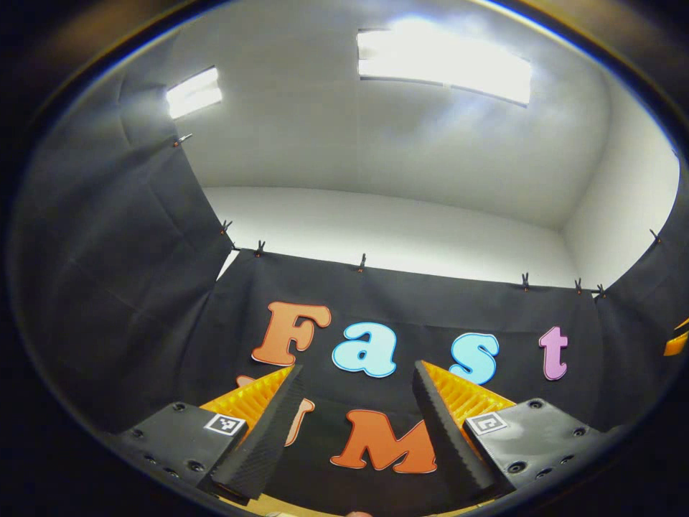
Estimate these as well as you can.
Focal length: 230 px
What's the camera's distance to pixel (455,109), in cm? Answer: 94.3
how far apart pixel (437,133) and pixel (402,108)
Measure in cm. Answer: 29.0
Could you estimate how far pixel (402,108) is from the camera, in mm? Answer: 1035
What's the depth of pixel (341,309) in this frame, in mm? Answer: 730
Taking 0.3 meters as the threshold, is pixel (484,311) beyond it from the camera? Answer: Yep
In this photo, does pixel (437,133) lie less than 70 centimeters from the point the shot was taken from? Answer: Nope
